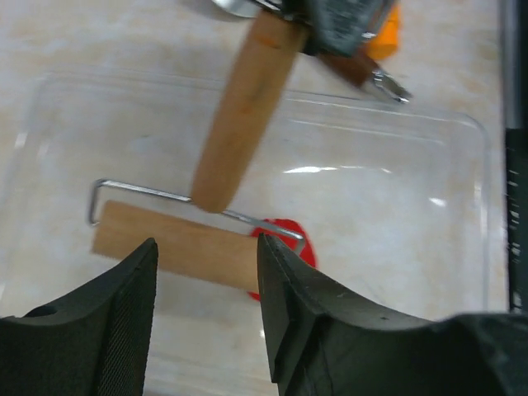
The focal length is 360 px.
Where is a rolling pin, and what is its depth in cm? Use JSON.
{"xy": [275, 39], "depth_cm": 12.7}
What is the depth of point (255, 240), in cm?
18.9
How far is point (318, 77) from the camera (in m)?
0.321
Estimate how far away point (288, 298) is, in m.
0.101
